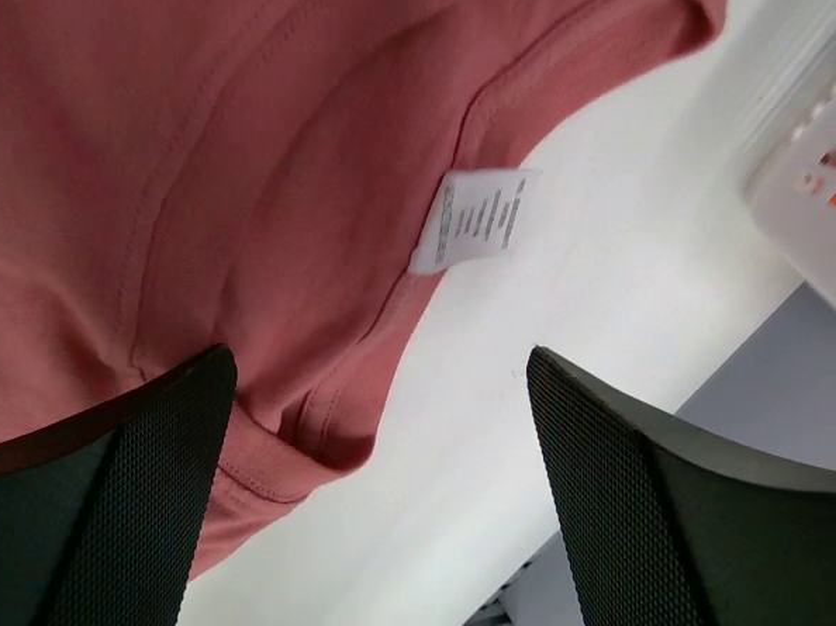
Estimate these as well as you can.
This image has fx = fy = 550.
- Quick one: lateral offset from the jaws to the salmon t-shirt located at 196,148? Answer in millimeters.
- That's 36 mm to the left.
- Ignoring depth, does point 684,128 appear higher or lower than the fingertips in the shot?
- Point 684,128 is higher in the shot.
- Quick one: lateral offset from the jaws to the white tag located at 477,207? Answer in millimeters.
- That's 27 mm to the right.
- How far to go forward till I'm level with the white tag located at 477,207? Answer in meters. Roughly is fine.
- Roughly 0.03 m ahead of the tips.
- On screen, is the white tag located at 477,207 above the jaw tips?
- Yes.
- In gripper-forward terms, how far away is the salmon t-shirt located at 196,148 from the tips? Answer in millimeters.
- About 11 mm, forward only.
